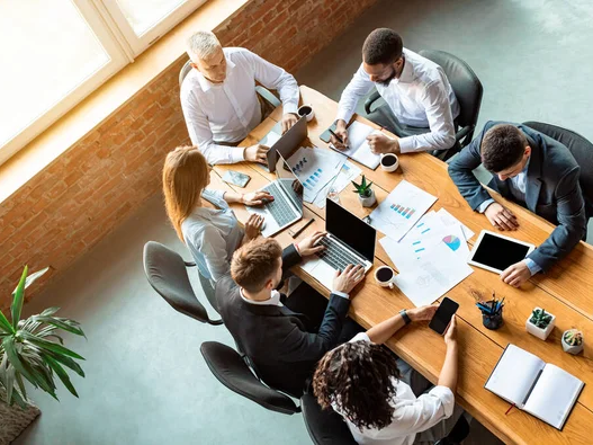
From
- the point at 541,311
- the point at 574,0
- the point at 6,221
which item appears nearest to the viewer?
the point at 541,311

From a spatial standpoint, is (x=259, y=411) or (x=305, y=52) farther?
(x=305, y=52)

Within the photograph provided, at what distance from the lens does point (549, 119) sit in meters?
4.23

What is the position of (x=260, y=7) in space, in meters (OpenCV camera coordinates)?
(-0.27, -1.59, 4.49)

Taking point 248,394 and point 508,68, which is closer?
point 248,394

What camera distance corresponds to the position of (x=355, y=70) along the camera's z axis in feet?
16.1

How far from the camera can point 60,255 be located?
4.39m

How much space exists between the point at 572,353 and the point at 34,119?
3508 mm

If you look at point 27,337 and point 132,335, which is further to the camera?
point 132,335

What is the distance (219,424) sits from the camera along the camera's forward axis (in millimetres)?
3583

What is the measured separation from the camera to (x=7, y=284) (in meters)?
4.22

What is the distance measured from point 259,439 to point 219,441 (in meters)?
0.24

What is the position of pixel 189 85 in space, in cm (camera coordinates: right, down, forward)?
(-62, -80, 356)

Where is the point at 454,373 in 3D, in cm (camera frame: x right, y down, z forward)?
(63, 60, 242)

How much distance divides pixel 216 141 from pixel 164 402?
164cm

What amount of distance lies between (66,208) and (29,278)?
77 centimetres

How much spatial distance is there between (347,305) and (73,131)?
7.82ft

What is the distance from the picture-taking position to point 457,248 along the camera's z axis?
2.81 m

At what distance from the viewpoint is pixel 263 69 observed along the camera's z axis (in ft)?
12.4

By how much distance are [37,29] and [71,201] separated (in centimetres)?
114

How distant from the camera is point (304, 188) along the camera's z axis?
323 centimetres

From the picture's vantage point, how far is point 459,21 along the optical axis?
495cm

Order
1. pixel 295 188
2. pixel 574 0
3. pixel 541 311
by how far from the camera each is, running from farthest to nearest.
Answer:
pixel 574 0
pixel 295 188
pixel 541 311
